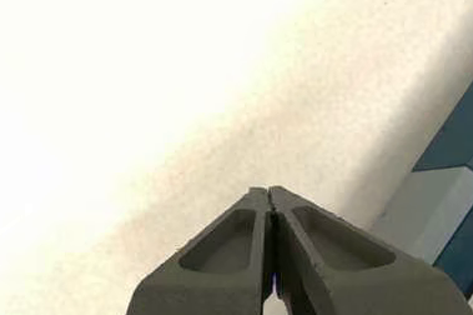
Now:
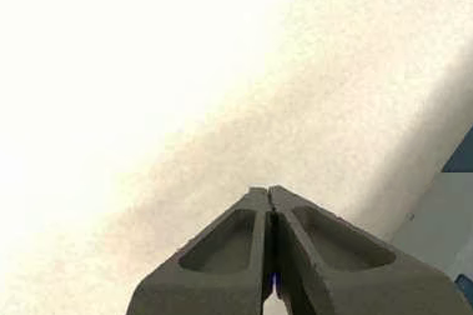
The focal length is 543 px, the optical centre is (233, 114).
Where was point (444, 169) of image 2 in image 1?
[415, 168]
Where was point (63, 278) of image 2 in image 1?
[62, 277]
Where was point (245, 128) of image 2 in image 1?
[230, 134]
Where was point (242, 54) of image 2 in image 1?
[227, 66]
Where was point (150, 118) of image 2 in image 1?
[142, 126]
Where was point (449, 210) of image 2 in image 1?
[413, 204]
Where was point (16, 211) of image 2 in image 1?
[18, 215]
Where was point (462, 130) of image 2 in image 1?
[432, 133]
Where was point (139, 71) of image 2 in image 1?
[131, 84]
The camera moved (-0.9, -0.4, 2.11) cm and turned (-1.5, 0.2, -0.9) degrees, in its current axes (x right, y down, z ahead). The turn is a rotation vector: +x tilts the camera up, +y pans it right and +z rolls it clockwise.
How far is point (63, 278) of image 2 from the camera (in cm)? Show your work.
Match in image 1: (62, 277)
Lens distortion: small
Without the rotation = (62, 277) rotated by (1.5, -0.2, 0.9) degrees = (59, 259)
Disparity in y = 259 - 278 = -19 px
Pixels from centre = 259 - 114 = 145 px
Depth = (focal length * move down - pixels from centre * move ahead) / disparity = (543 * (-0.4) - 145 * 2.11) / (-19) = (-217.2 - 305.95) / (-19) = -523.15 / (-19) = 27.5 cm
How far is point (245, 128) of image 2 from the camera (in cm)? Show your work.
Match in image 1: (230, 134)
Lens distortion: small
Without the rotation = (230, 134) rotated by (1.5, -0.2, 0.9) degrees = (228, 120)
Disparity in x = 228 - 245 = -17 px
Pixels from centre = 228 - 233 = -5 px
Depth = (focal length * move right - pixels from centre * move ahead) / disparity = (543 * (-0.9) - (-5) * 2.11) / (-17) = (-488.7 - (-10.55)) / (-17) = -478.15 / (-17) = 28.1 cm
